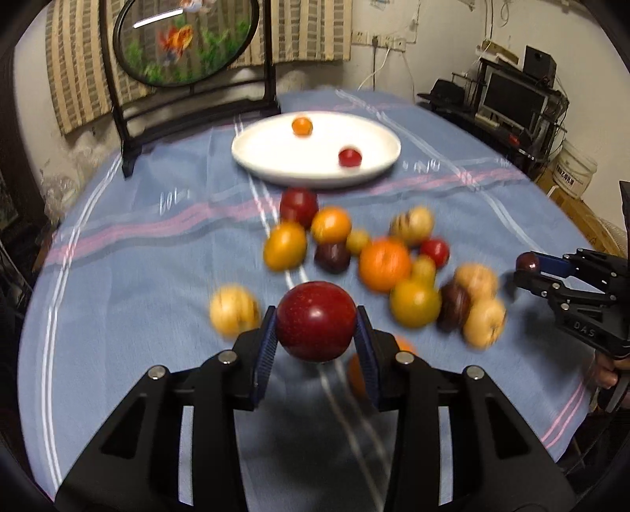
<question>Suppose a laser rangefinder on the camera measures both. Which reflection returns sooner, the small orange fruit near (302, 126) or the red apple?</question>
<answer>the red apple</answer>
<question>Applying a synthetic depth-of-field filter focused right near the lens, which would lose less detail, the red apple or the small orange fruit near (302, 126)?</question>
<answer>the red apple</answer>
